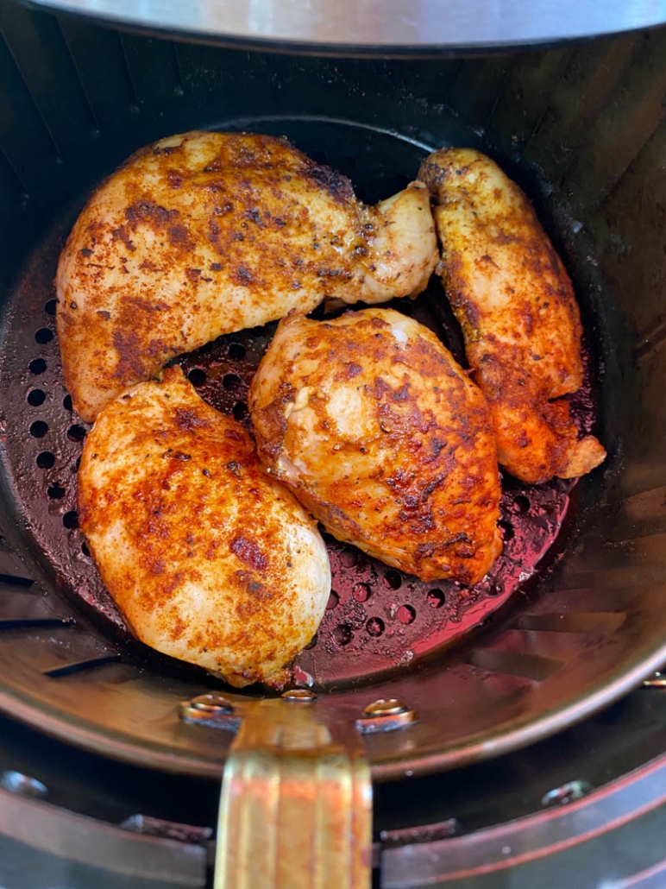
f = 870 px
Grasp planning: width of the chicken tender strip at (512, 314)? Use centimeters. About 4.1 centimeters across.
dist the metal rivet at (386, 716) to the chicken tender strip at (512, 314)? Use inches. About 5.7 inches, straight-line.
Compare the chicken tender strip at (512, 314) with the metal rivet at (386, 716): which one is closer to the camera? The metal rivet is nearer the lens.
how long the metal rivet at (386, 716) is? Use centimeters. I make the metal rivet at (386, 716) about 1.7 centimeters.
